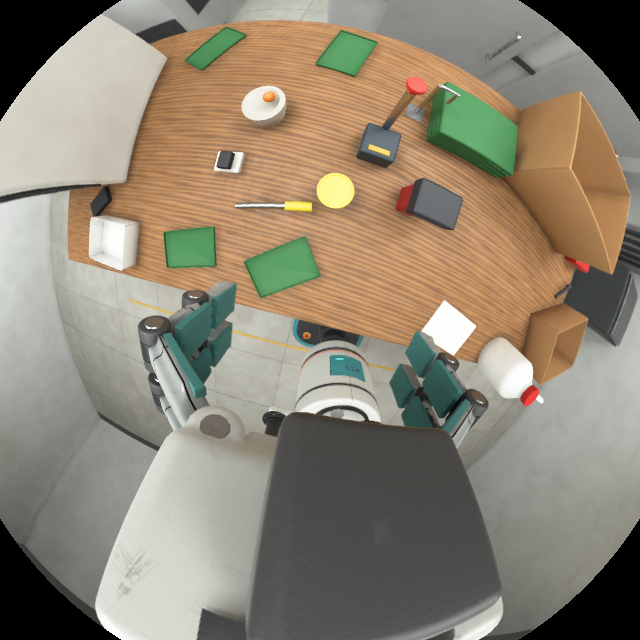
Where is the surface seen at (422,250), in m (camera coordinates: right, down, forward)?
(0.339, -0.230, 0.674)

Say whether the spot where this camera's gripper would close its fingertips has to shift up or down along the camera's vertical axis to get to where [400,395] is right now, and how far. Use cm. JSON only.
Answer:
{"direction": "down", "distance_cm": 3.9}

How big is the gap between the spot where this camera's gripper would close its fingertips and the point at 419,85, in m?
0.463

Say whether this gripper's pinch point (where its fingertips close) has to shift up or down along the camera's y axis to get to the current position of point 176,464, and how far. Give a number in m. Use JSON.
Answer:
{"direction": "down", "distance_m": 0.017}

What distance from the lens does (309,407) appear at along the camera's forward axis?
63.7cm

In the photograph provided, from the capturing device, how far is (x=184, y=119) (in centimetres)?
47.0

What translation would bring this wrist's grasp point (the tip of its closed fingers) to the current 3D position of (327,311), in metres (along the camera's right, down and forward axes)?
(0.025, -0.042, 0.629)

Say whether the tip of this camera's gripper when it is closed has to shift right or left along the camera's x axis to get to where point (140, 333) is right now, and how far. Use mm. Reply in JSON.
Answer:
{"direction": "left", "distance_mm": 69}

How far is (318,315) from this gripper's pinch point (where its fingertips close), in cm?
63.7

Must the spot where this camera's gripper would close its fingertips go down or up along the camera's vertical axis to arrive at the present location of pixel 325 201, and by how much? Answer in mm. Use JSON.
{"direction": "up", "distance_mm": 329}

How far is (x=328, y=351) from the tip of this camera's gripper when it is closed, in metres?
0.712

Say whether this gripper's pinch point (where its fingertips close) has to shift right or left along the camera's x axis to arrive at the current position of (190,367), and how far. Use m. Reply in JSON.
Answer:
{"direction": "left", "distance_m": 0.041}

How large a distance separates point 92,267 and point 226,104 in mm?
2275

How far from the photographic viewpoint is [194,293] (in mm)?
104

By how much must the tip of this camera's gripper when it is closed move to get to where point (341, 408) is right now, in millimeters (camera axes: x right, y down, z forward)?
(63, 249, 486)

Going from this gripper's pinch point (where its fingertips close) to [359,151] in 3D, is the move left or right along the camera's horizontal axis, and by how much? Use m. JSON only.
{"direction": "right", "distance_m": 0.106}

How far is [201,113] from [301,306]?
803 mm

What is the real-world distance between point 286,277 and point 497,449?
4.018 m

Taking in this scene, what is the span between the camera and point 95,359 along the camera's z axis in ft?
6.530

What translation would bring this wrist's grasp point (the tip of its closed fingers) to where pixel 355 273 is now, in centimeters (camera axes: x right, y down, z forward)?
(11.4, -16.3, 56.9)
